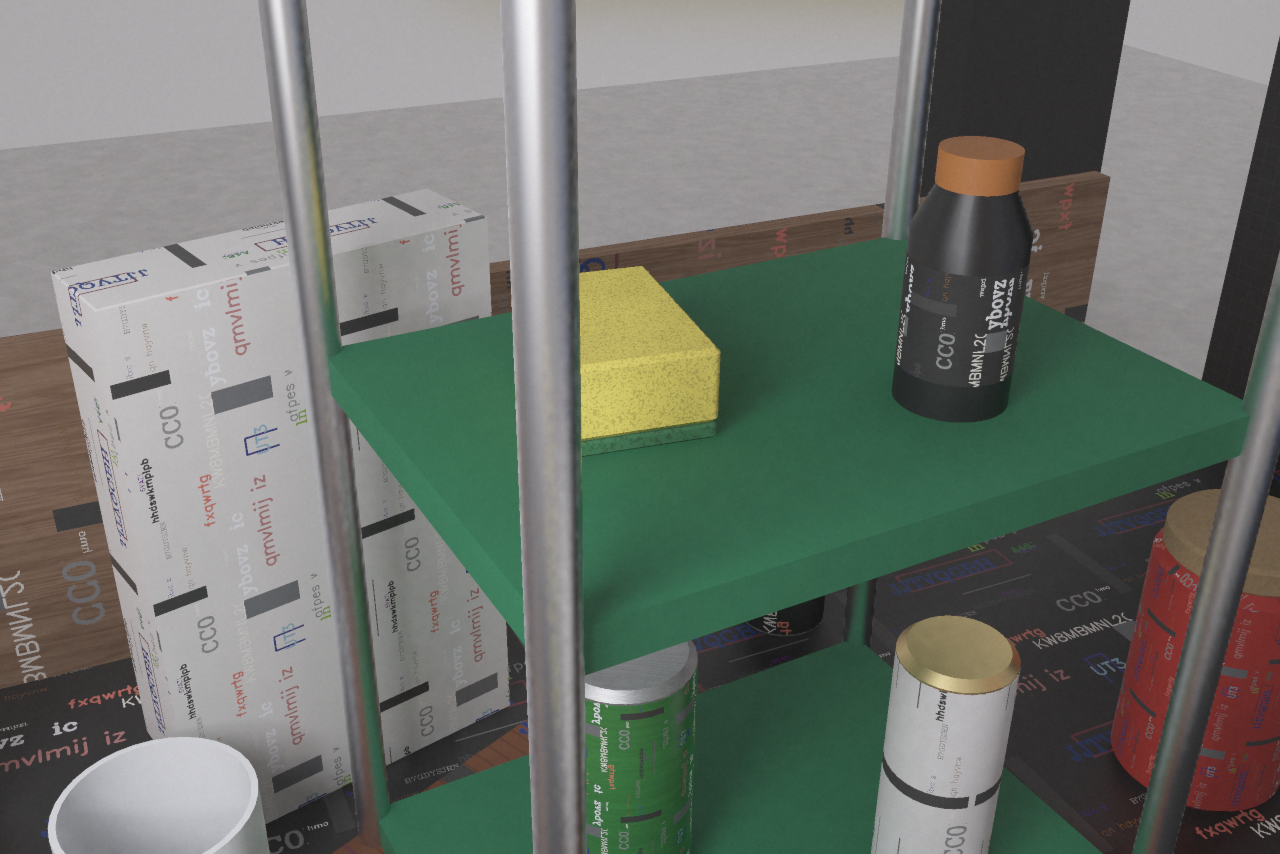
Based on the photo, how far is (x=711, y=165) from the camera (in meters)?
4.401

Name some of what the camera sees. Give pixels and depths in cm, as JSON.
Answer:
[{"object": "box", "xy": [247, 495], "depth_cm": 61.1}, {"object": "sponge", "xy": [642, 366], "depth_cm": 47.0}]

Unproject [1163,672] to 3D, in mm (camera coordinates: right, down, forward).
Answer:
(266, 125, 684)

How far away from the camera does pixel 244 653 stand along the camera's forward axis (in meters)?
0.643

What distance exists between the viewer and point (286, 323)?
59.1 cm

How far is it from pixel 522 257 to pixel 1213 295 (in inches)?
136.86

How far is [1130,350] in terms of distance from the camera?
56.5 centimetres

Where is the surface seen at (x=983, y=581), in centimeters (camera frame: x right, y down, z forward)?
(22.8, 10.2, 89.2)

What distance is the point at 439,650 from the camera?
72.4 cm

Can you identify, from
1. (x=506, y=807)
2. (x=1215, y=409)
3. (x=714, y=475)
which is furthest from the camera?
(x=506, y=807)

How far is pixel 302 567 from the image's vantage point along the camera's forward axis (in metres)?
0.645

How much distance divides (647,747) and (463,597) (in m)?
0.175

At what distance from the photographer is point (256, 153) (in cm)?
447.7

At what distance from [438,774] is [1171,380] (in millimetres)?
425

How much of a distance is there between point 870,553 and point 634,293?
14.7cm

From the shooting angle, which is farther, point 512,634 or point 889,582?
point 889,582

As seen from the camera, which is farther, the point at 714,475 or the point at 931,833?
the point at 931,833

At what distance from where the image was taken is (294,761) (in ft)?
2.257
